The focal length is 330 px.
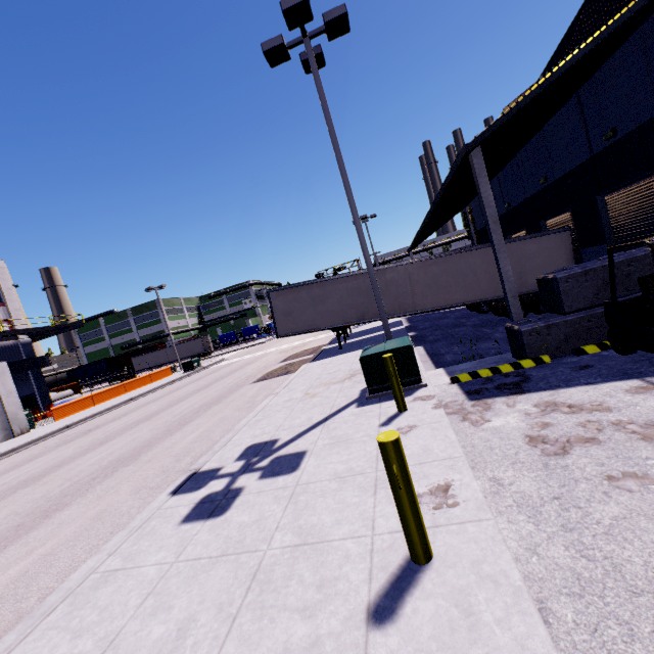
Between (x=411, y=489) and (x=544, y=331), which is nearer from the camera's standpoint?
(x=411, y=489)

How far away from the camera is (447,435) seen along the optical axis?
16.9ft

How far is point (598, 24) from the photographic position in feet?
37.6

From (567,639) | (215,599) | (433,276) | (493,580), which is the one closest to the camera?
(567,639)

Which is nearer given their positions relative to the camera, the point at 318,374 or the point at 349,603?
the point at 349,603

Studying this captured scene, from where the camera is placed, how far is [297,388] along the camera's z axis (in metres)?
11.5

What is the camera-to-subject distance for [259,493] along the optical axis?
5.07m

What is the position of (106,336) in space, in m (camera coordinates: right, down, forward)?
(-52.65, 2.32, 78.19)

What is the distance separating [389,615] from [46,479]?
12258 millimetres

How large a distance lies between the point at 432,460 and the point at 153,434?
434 inches

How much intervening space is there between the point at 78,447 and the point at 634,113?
2375 cm

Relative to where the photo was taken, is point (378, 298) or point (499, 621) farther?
point (378, 298)

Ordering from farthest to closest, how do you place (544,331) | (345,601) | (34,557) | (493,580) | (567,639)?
(544,331) > (34,557) > (345,601) > (493,580) > (567,639)

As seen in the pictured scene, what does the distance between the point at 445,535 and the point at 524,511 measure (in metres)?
0.94

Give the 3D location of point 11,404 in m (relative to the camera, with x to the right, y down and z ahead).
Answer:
(-20.23, 4.95, 20.98)

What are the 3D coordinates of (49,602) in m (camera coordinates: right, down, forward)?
(-3.30, 3.28, 3.89)

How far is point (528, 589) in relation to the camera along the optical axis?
2627 mm

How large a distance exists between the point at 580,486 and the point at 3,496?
14.3 m

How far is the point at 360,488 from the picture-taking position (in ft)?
14.5

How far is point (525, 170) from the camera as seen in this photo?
18062mm

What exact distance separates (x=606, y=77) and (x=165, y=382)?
32812mm

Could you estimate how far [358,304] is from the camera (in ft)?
57.5

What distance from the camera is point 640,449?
151 inches
